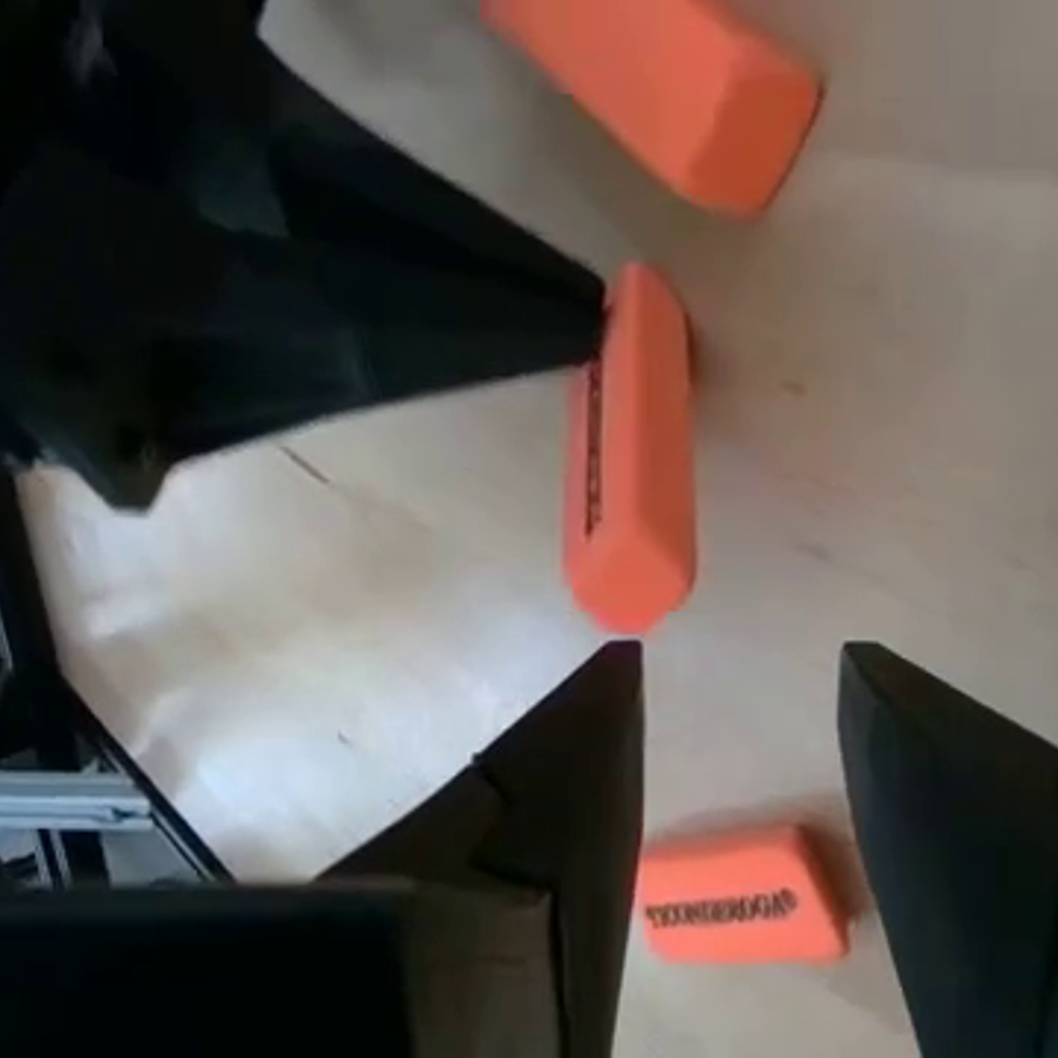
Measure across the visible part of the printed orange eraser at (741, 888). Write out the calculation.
Actual size ≈ 2.4 cm
Edges: (740, 834), (744, 960)
Size in pixels = √((744 - 740)² + (960 - 834)²) = 126 px
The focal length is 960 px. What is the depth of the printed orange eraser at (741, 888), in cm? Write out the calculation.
Distance from the camera = focal length × actual size / size in pixels = 960 × 2.4 / 126 = 18.3 cm
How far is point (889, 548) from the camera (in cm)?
14.0
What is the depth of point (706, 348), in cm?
15.2
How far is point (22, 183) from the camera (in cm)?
11.3
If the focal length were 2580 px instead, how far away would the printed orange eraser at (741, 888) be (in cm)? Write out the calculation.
Distance from the camera = focal length × actual size / size in pixels = 2580 × 2.4 / 126 = 49.1 cm
